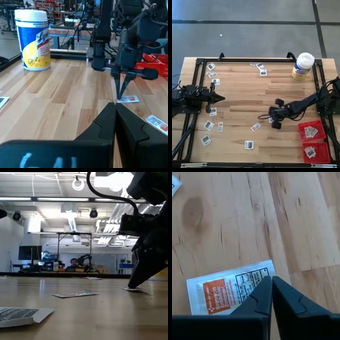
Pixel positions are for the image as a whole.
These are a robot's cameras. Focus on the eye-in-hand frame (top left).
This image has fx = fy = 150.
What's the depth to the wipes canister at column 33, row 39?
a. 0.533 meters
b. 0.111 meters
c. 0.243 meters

a

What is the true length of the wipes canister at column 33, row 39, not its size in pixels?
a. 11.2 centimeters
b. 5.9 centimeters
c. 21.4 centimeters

c

